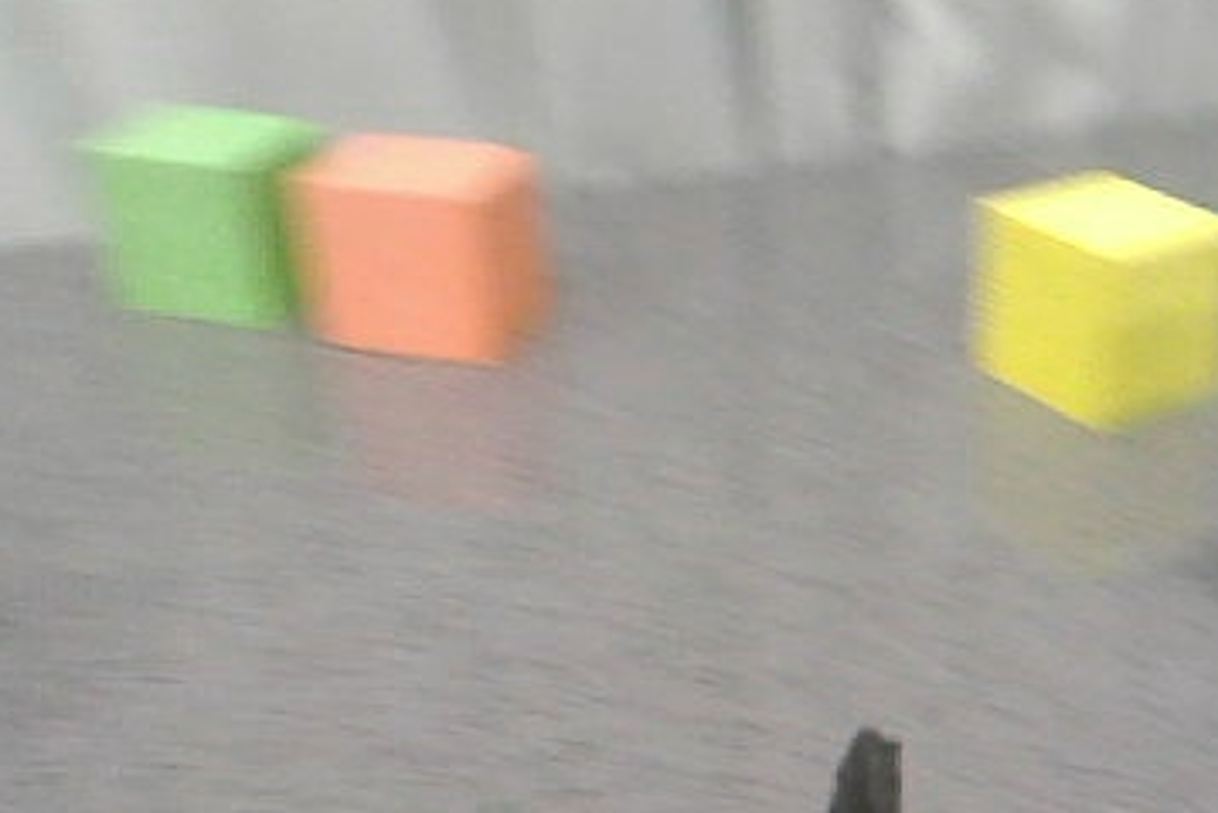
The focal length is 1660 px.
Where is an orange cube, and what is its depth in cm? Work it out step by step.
Pixel: (416, 233)
Edges: (416, 137), (416, 355)
Apparent size = 355 - 137 = 218 px
Actual size ~ 7.9 cm
Depth = focal length * actual size / apparent size = 1660 * 7.9 / 218 = 60.2 cm
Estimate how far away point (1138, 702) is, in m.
0.426
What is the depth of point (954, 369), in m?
0.604
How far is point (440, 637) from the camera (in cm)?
44.8
